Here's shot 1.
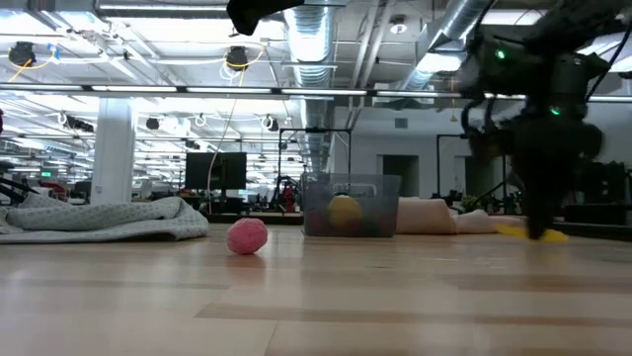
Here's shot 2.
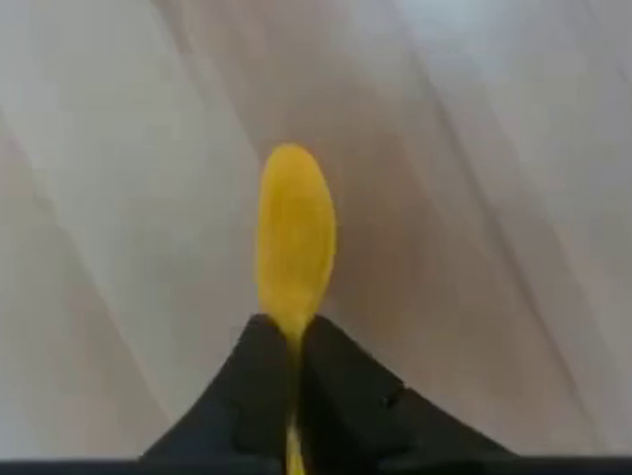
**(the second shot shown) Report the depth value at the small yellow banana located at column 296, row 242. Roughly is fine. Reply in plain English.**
It's about 4 inches away.

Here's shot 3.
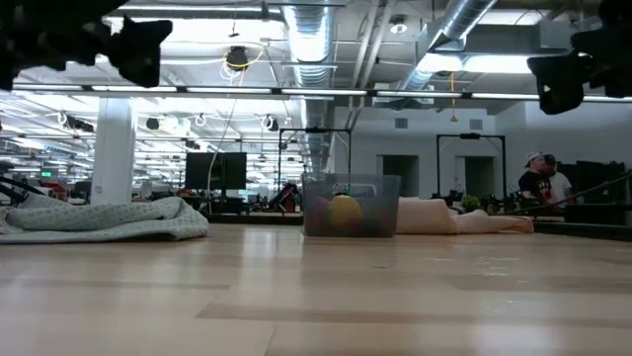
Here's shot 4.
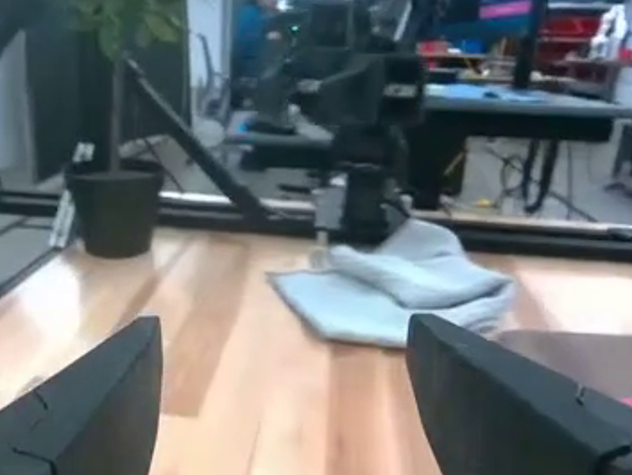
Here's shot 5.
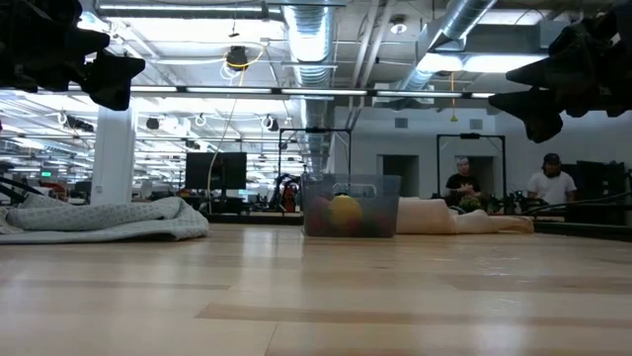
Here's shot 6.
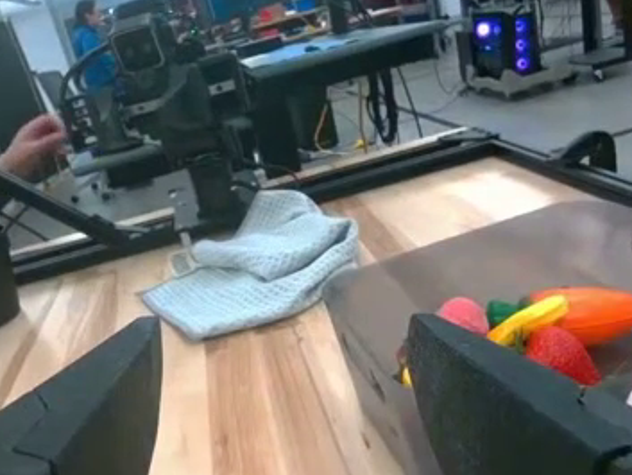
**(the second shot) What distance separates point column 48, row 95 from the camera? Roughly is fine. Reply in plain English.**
4 inches from the camera.

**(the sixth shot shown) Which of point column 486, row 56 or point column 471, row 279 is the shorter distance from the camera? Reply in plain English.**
point column 471, row 279

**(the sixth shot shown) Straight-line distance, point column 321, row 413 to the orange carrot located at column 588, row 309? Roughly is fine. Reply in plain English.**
7 inches

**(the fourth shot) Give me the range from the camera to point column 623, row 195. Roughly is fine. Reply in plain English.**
Approximately 175 inches.

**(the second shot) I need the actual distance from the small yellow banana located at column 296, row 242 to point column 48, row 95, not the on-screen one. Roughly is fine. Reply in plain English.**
2 inches

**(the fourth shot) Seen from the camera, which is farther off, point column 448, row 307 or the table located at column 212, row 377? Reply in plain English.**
That would be point column 448, row 307.

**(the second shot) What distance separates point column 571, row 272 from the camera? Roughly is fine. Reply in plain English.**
The camera is 5 inches from point column 571, row 272.

